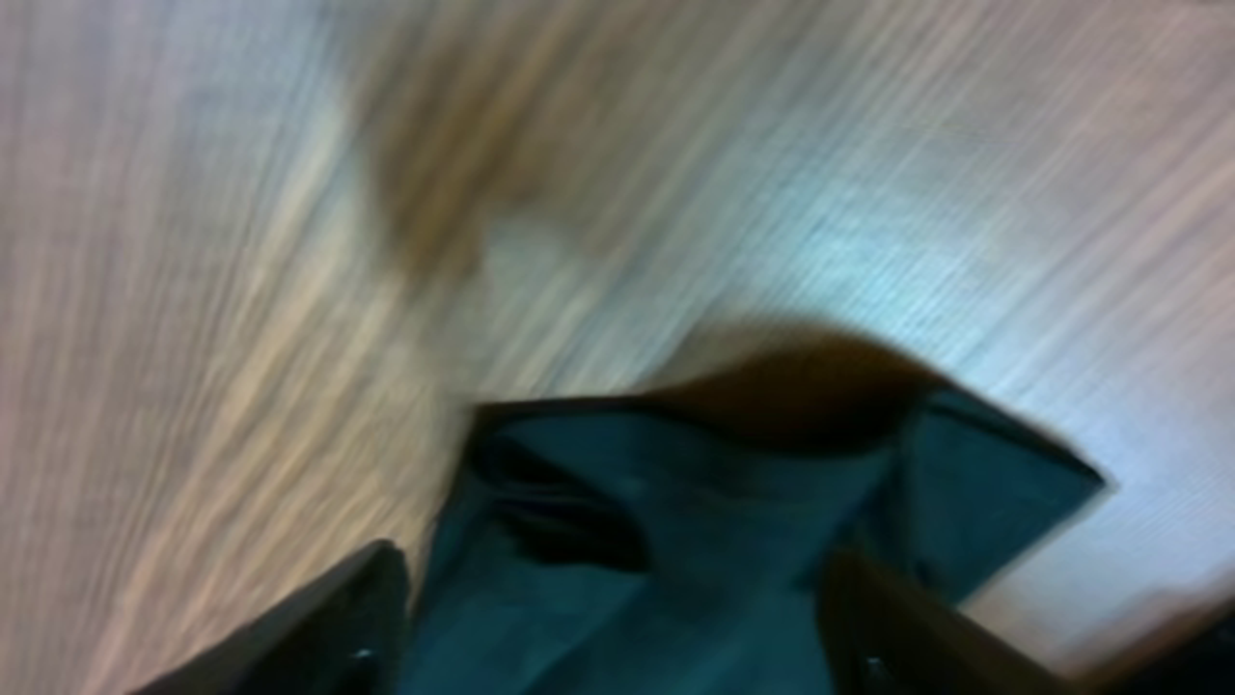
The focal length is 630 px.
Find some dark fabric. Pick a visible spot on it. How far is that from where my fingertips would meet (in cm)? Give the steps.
Where the fingertips would meet: at (611, 574), depth ≈ 9.5 cm
Dark fabric: at (637, 537), depth ≈ 18.3 cm
Forward = object depth − fingertip depth = 18.3 − 9.5 = 8.8 cm
Right of the fingertips ≈ 0.8 cm
Down from the fingertips ≈ 2.1 cm
Distance = √(forward² + right² + down²) = √(8.8² + 0.8² + 2.1²) = 9.1 cm
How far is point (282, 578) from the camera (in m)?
0.194
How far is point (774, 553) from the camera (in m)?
0.167
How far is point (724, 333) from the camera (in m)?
0.164
